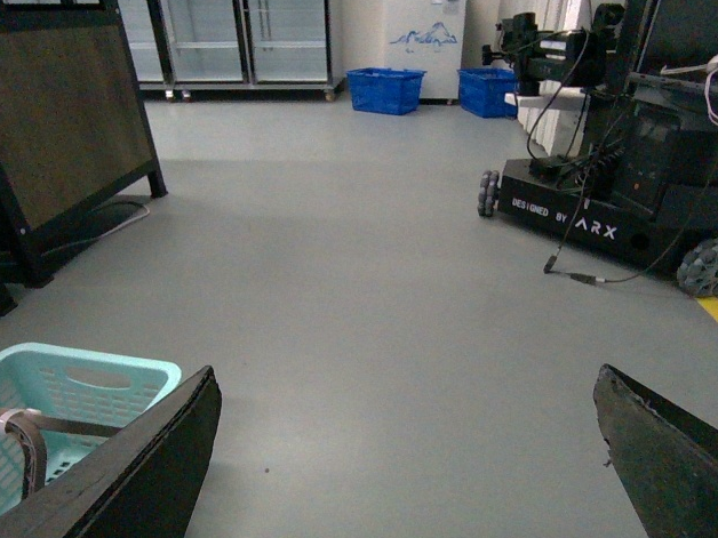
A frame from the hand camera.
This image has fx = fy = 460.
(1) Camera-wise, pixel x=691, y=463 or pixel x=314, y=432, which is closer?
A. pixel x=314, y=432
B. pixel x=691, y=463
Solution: B
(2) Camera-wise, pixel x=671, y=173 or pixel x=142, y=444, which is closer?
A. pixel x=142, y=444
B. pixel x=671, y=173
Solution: A
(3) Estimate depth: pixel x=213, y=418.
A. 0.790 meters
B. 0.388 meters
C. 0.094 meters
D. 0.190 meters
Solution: C
